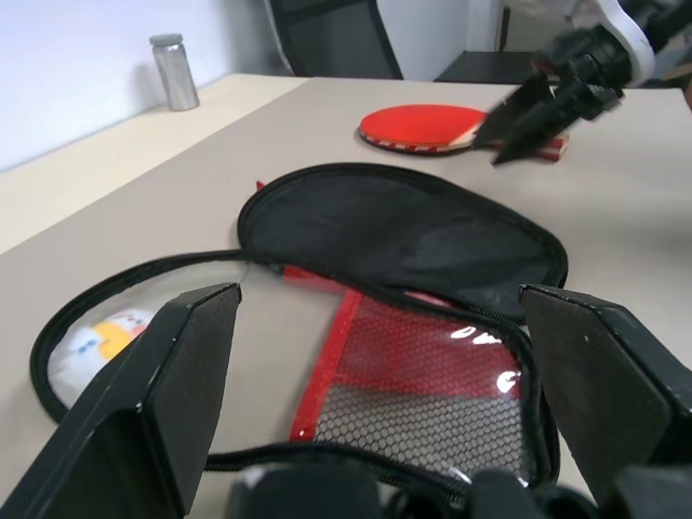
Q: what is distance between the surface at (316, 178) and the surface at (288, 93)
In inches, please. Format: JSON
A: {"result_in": 16}
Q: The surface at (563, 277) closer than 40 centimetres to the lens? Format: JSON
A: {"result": true}
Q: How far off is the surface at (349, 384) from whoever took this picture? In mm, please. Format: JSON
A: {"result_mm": 223}
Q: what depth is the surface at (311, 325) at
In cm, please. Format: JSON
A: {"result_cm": 28}
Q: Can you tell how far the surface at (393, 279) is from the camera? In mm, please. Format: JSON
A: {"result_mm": 298}
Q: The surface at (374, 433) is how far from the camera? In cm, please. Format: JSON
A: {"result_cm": 21}
